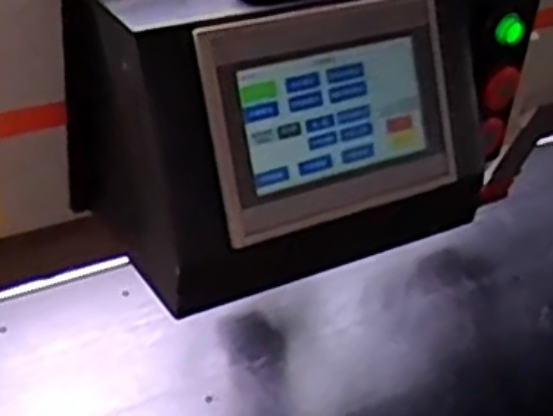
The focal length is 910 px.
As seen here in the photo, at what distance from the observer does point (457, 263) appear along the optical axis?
1.189 m

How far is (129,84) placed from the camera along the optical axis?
576mm

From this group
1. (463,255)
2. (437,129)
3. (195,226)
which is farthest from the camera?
(463,255)

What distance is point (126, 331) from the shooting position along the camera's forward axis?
98.0 cm

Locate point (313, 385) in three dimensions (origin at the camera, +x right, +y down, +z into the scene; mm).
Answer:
(41, 197, 1008)

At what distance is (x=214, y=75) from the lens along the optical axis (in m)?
0.574

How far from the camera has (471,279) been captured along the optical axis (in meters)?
1.139

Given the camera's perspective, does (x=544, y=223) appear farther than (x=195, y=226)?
Yes

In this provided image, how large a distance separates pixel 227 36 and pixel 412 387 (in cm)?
55.4

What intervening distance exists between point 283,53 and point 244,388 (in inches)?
17.90

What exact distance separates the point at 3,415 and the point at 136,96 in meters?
0.469

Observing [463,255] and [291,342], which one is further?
[463,255]

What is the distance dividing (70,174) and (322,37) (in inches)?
8.60

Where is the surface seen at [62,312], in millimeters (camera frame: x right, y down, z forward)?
(-242, 117, 1014)

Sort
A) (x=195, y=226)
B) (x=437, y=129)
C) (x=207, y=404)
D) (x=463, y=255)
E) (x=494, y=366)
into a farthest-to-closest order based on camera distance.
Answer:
(x=463, y=255) → (x=494, y=366) → (x=207, y=404) → (x=437, y=129) → (x=195, y=226)

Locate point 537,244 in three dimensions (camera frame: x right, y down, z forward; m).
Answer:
(0.355, 0.049, 1.250)

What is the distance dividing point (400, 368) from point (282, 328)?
15.4cm

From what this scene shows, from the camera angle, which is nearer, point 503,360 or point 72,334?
point 72,334

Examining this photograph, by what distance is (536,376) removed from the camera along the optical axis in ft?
3.617

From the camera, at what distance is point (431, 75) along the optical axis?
666 millimetres

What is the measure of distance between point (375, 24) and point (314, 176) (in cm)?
11.6

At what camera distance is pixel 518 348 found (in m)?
1.116

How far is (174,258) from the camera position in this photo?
0.595 m
